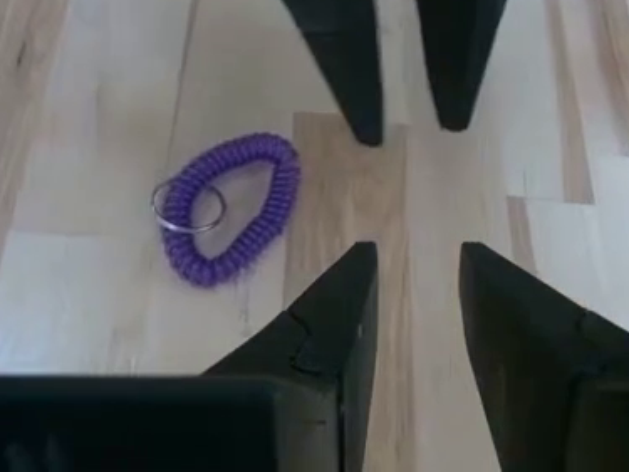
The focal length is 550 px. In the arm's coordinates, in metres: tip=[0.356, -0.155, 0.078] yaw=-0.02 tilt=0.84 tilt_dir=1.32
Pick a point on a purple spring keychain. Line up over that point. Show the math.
Purple spring keychain: pixel (259, 146)
Where the gripper would land: (339, 341)
Offset right in the picture ≈ -0.033 m
Offset up in the picture ≈ 0.064 m
Picture right, in the arm's axes = (cos(yaw), sin(yaw)) = (cos(-0.02), sin(-0.02)) = (1.000, -0.020)
Picture up, in the arm's axes = (-sin(yaw), cos(yaw)) = (0.020, 1.000)
Move = offset right · picture right + offset up · picture up = -0.033 · (1.000, -0.020) + 0.064 · (0.020, 1.000) = (-0.032, 0.065) m
New position = tip + move = (0.356, -0.155) + (-0.032, 0.065) = (0.324, -0.090) m
Distance to move = √((-0.032)² + 0.065²) = 0.072 m
Lined up to begin with (within 0.02 m)? 0.072 ≥ 0.02, so no
